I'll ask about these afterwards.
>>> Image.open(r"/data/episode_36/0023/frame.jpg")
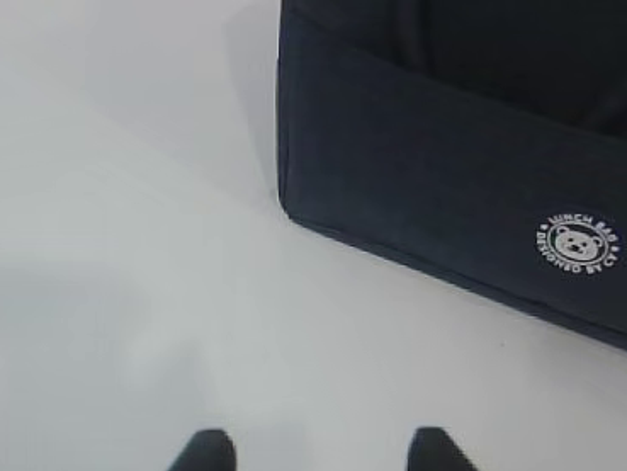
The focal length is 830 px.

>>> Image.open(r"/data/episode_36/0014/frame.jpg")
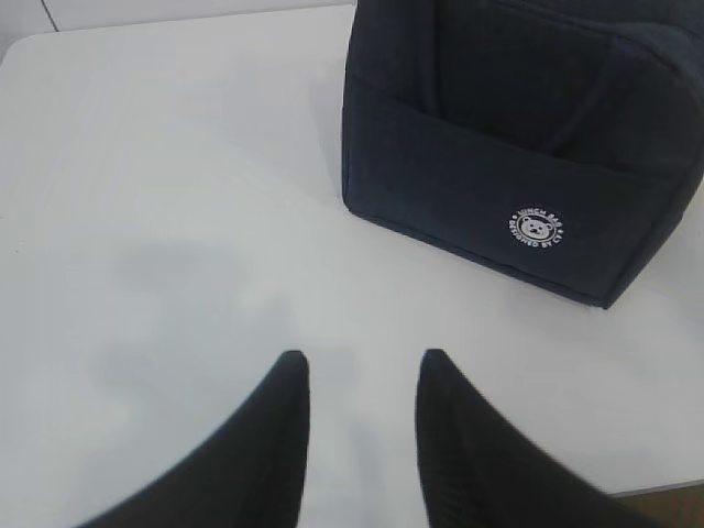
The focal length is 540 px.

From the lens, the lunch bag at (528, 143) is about 29.6cm away.
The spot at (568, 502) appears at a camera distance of 6.5cm.
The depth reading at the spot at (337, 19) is 56.9cm.
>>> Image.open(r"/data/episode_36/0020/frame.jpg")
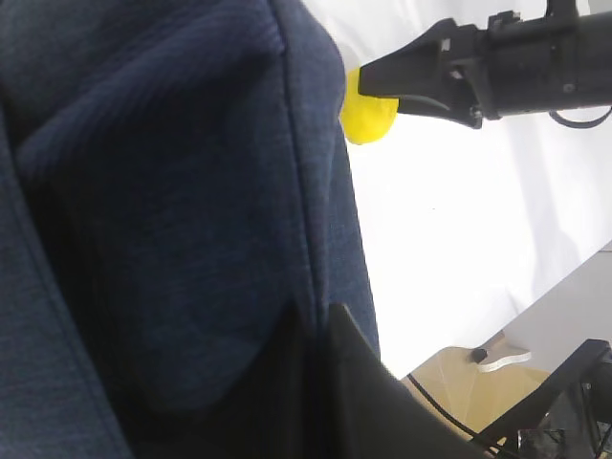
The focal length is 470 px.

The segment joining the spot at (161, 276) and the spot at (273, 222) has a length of 2.9cm.
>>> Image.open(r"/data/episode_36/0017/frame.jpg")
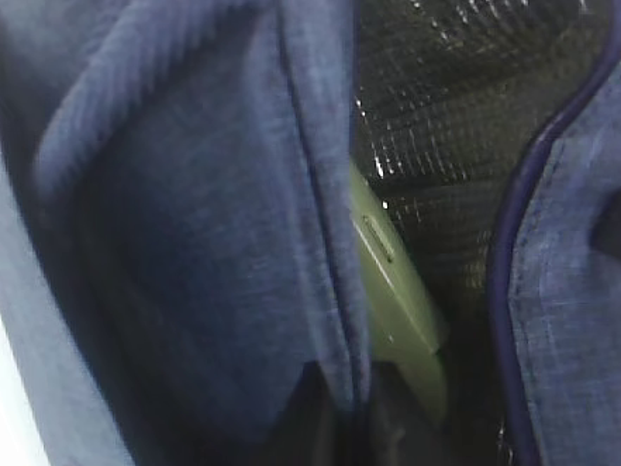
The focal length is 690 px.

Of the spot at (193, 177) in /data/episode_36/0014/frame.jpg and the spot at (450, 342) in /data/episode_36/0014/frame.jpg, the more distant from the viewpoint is the spot at (193, 177) in /data/episode_36/0014/frame.jpg.
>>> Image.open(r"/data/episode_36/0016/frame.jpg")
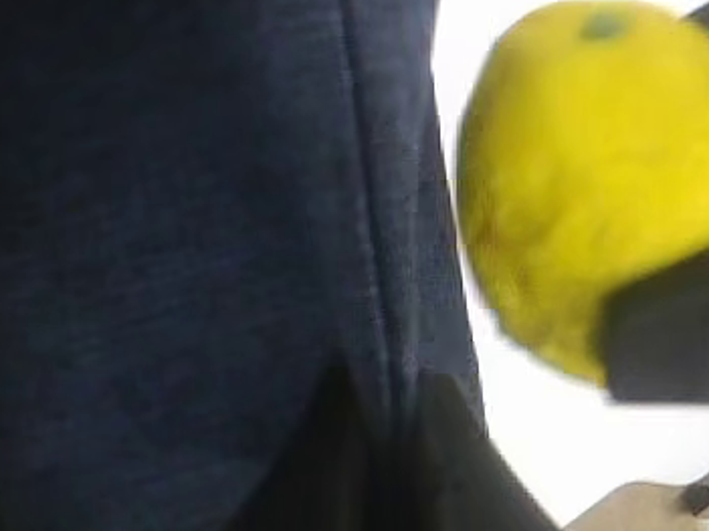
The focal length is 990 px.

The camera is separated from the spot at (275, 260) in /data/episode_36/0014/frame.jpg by 38.3cm.
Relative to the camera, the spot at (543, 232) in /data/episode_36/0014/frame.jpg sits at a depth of 32.7cm.
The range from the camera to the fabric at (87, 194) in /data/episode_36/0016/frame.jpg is 10.8cm.
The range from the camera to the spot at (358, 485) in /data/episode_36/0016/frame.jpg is 9.3cm.
